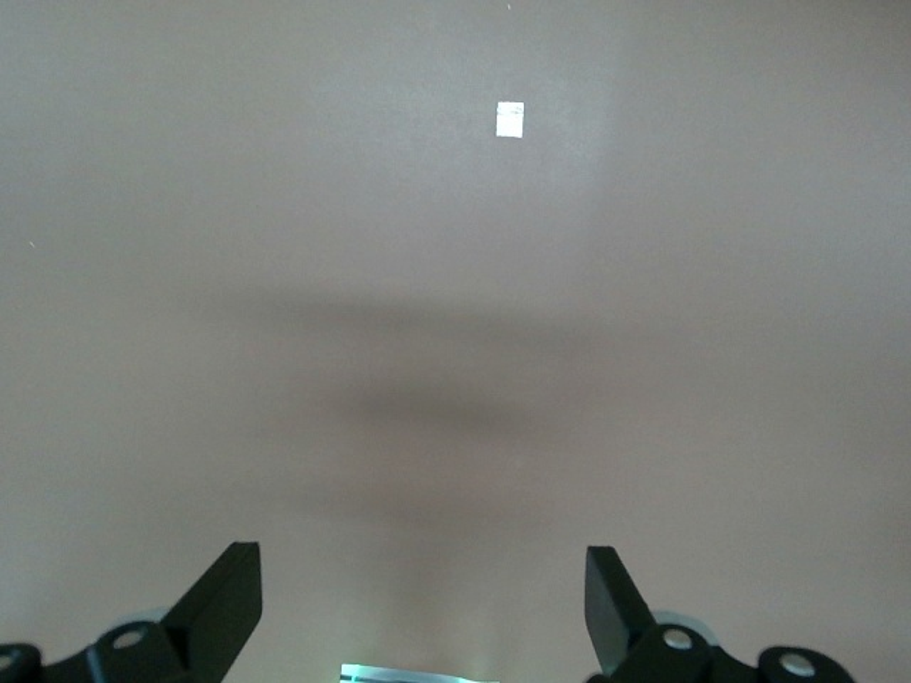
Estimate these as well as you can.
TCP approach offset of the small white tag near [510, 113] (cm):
35.9
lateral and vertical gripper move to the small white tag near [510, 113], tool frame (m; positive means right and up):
[0.055, 0.245]
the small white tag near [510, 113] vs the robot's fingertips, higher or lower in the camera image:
higher
